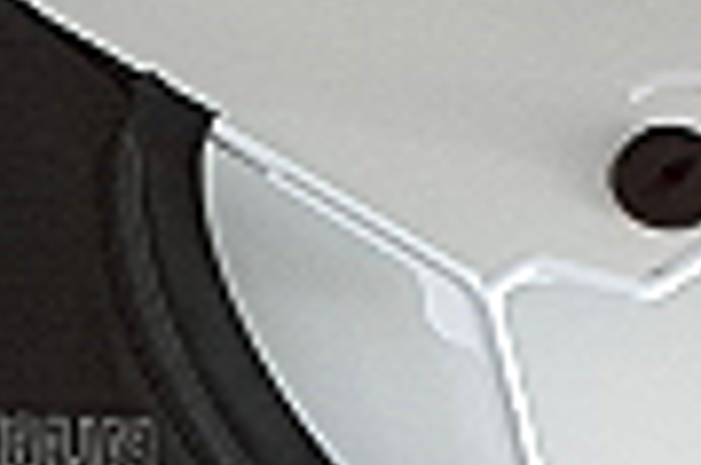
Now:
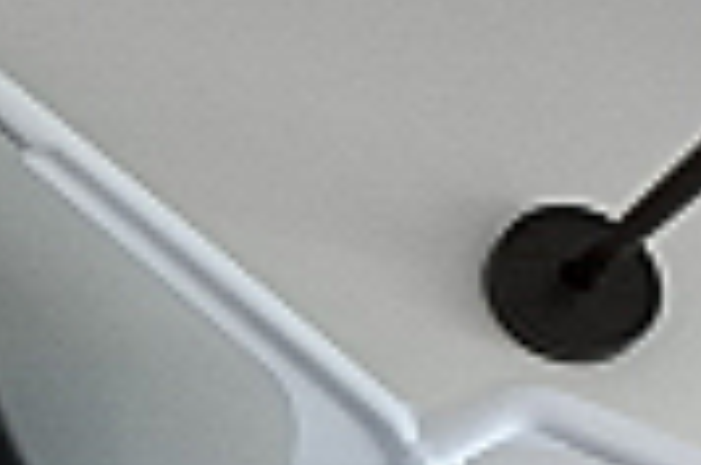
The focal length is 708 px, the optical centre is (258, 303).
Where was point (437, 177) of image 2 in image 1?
[584, 99]
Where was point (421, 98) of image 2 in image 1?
[576, 43]
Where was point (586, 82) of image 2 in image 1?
[697, 29]
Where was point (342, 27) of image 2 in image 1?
out of view
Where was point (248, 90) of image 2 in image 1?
[456, 39]
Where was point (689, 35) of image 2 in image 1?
out of view
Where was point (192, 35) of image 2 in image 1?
[417, 0]
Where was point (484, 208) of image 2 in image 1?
[615, 121]
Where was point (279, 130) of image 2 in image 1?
[477, 67]
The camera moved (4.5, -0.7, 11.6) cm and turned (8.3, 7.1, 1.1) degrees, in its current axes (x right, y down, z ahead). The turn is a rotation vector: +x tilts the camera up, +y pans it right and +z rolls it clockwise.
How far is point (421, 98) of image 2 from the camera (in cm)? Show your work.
In image 1: (576, 43)
Lens distortion: small
Corrected for the turn = (576, 43) rotated by (-8.3, -7.1, -1.1) degrees = (462, 158)
Parallax in y = 158 - 98 = 60 px
Pixels from centre = 158 - 303 = -145 px
Depth = (focal length * move down - pixels from centre * move ahead) / parallax = (708 * (-0.7) - (-145) * 11.6) / 60 = (-495.6 - (-1682)) / 60 = 1186.4 / 60 = 19.8 cm
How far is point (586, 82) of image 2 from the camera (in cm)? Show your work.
In image 1: (697, 29)
Lens distortion: small
Corrected for the turn = (697, 29) rotated by (-8.3, -7.1, -1.1) degrees = (565, 148)
Parallax in y = 148 - 82 = 66 px
Pixels from centre = 148 - 303 = -155 px
Depth = (focal length * move down - pixels from centre * move ahead) / parallax = (708 * (-0.7) - (-155) * 11.6) / 66 = (-495.6 - (-1798)) / 66 = 1302.4 / 66 = 19.7 cm
